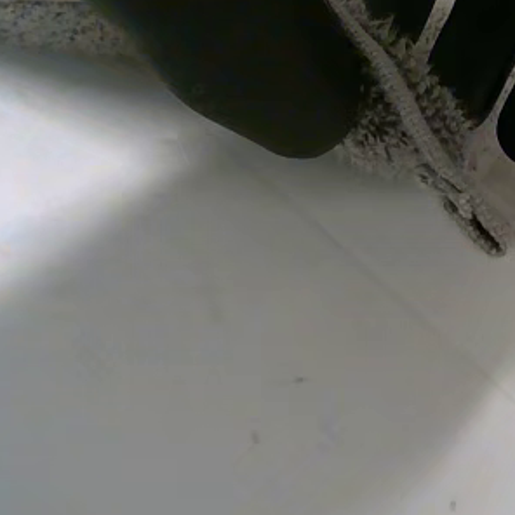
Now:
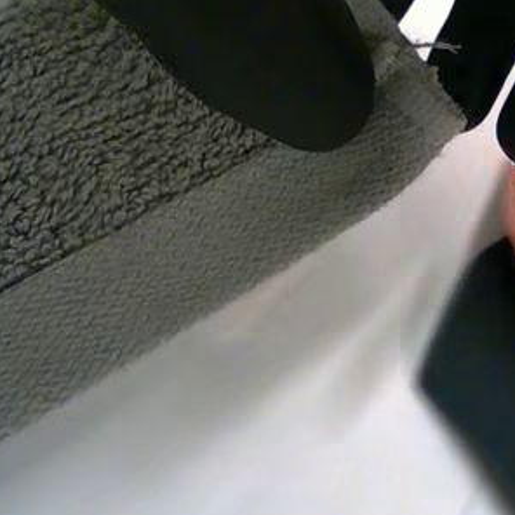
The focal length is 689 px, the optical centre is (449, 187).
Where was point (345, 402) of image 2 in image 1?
out of view
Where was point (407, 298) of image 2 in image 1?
out of view
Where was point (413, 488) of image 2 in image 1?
out of view
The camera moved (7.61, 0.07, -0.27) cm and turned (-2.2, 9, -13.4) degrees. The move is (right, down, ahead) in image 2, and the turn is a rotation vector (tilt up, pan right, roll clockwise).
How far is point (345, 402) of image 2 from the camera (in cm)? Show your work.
Match in image 1: out of view, so can't triangulate
Estimated depth: about 21.8 cm
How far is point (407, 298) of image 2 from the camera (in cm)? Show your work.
Match in image 1: out of view, so can't triangulate
Estimated depth: about 25.6 cm
